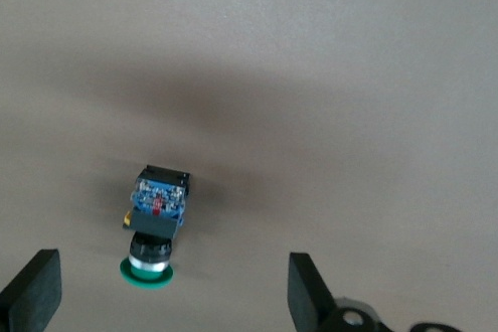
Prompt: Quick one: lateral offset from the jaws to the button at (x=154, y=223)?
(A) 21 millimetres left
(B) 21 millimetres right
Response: A

